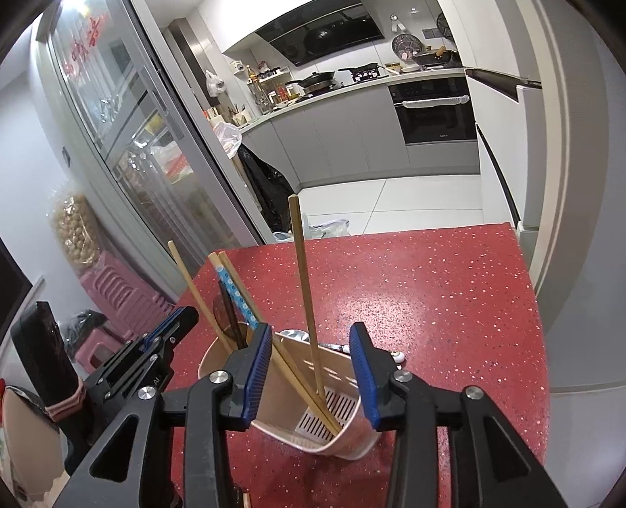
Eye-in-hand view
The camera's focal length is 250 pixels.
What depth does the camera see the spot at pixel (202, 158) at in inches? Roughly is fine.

~20 in

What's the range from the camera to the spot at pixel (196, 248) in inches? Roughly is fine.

~33 in

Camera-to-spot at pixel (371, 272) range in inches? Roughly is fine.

~16 in

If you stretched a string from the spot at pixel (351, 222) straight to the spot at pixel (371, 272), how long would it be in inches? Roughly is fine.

~49 in

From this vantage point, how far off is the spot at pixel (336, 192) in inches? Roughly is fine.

~80 in

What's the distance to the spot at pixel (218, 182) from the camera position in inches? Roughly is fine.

~21 in

